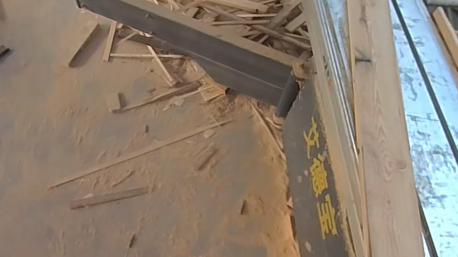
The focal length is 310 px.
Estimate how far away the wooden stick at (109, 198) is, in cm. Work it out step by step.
Edges: (70, 205), (148, 189)
Real span ≈ 38.9 cm
Apparent span = √((148 - 70)² + (205 - 189)²) = 80 px
Distance = focal length · real span / apparent span = 310 · 38.9 / 80 = 150.7 cm
